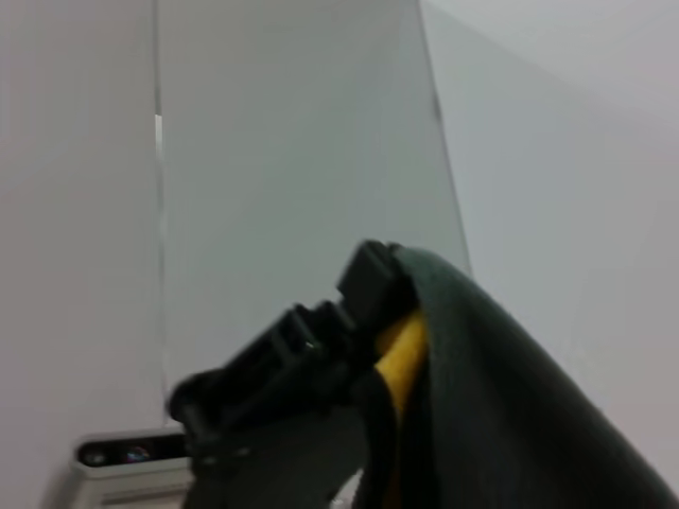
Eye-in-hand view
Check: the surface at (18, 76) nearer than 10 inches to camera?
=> nope
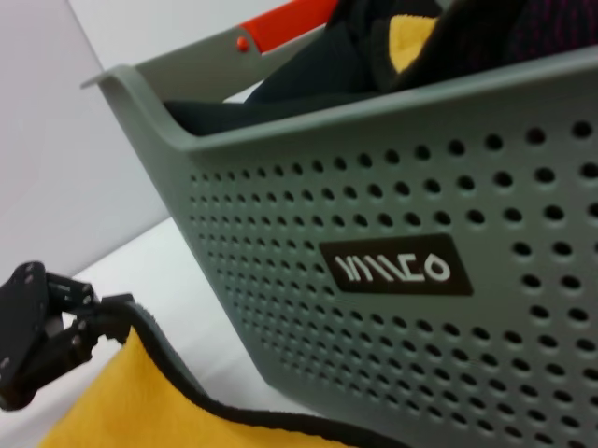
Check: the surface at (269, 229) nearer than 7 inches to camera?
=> nope
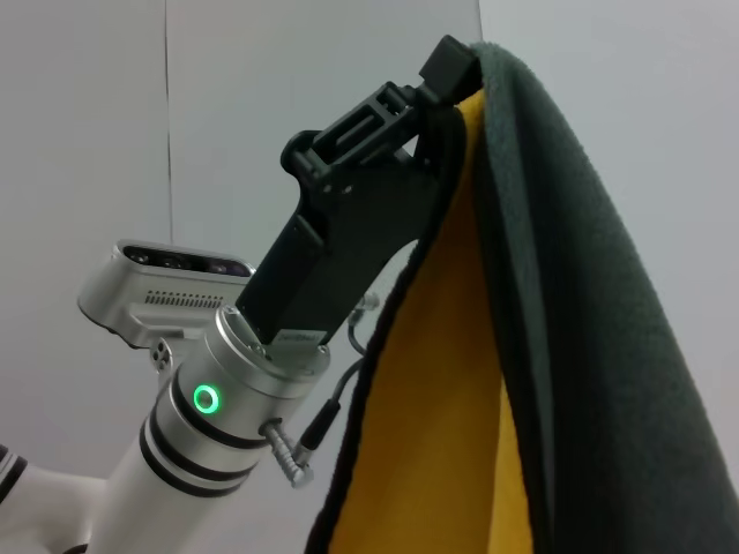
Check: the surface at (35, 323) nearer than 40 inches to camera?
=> yep
